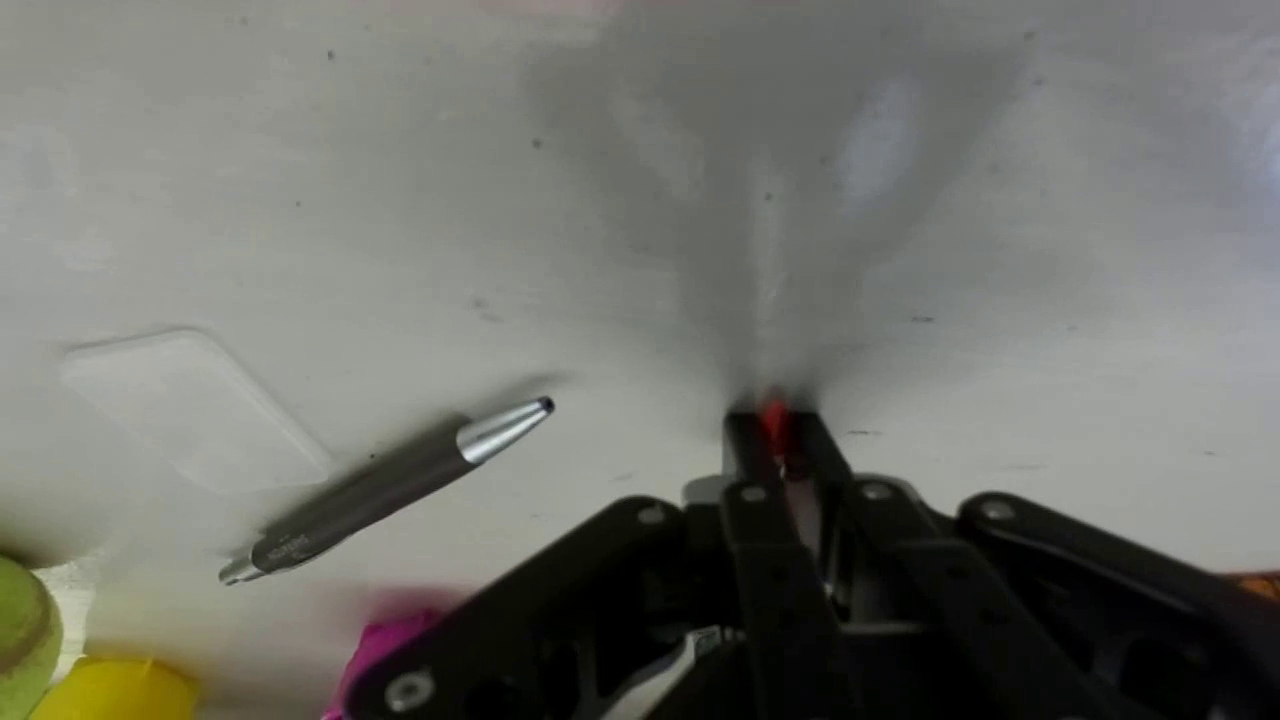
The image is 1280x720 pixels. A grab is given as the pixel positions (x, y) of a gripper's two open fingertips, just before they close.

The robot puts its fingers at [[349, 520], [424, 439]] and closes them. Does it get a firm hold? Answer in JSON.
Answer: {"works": false, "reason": "too_narrow"}

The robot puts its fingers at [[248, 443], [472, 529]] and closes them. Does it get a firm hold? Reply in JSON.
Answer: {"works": true}

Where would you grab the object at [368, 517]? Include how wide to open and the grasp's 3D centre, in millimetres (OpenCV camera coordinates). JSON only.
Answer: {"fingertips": [[328, 451], [437, 508]], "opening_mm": 33, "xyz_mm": [-65, 29, 184]}

